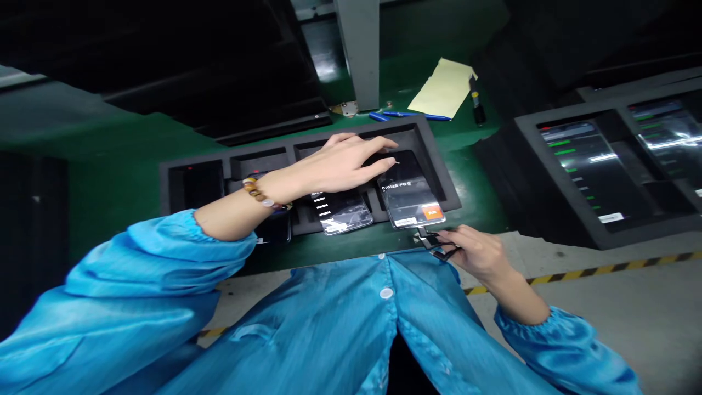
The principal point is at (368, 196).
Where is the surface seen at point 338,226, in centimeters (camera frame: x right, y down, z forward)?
(-4.5, 6.0, 25.3)

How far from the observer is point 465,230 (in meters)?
0.23

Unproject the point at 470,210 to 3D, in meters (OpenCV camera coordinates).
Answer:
(0.175, 0.034, 0.294)

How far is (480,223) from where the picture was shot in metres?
0.29

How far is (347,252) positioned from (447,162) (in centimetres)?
28.1

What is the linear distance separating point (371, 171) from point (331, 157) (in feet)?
0.17

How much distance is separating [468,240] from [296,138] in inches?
13.30

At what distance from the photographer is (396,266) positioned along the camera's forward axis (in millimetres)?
321

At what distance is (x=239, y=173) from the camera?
0.32 meters

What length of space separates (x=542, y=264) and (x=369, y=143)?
4.777ft

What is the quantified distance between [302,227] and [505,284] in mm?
314

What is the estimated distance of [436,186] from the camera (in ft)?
0.87

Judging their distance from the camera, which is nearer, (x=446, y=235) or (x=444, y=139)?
(x=446, y=235)

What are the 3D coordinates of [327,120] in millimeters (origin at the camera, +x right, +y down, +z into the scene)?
(-78, -188, 320)

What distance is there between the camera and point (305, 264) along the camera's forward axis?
0.29m

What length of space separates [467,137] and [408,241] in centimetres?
27.7

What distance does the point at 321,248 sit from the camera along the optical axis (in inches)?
11.70

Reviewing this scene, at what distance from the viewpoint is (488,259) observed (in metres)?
0.21

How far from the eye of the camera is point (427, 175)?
0.28m
